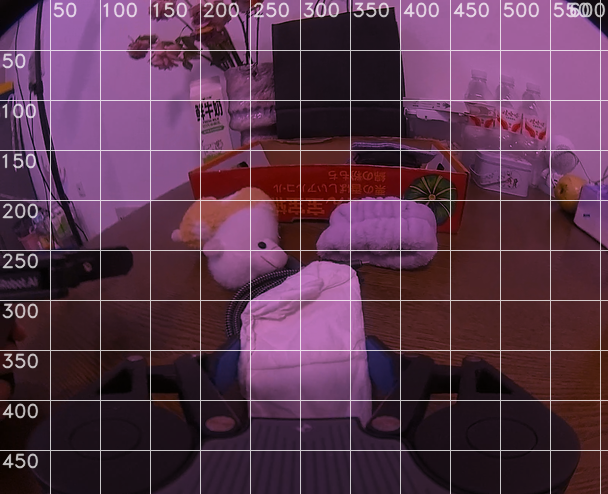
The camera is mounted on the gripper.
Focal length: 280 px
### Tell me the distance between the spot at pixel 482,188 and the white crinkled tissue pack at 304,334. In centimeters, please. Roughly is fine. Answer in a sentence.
The vector from the spot at pixel 482,188 to the white crinkled tissue pack at 304,334 has a length of 46 cm.

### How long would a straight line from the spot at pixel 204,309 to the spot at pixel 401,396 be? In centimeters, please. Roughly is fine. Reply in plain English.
Straight-line distance, the spot at pixel 204,309 to the spot at pixel 401,396: 18 cm.

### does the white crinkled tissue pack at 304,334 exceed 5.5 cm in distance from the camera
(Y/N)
Y

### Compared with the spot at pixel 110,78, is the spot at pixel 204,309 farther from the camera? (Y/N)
N

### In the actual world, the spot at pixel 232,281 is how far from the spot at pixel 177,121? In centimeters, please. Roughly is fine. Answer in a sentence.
The actual distance between the spot at pixel 232,281 and the spot at pixel 177,121 is close to 79 cm.

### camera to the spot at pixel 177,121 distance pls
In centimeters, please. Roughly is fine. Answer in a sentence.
The spot at pixel 177,121 appears at a camera distance of 72 cm.

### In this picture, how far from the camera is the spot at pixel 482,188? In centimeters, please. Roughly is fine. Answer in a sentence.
In camera coordinates, the spot at pixel 482,188 has a depth of 41 cm.

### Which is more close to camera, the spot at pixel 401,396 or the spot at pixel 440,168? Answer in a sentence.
Between the spot at pixel 401,396 and the spot at pixel 440,168, the lens is nearest to the spot at pixel 401,396.

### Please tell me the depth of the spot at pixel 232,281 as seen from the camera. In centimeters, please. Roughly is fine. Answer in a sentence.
The z-distance from the camera to the spot at pixel 232,281 is 21 cm.

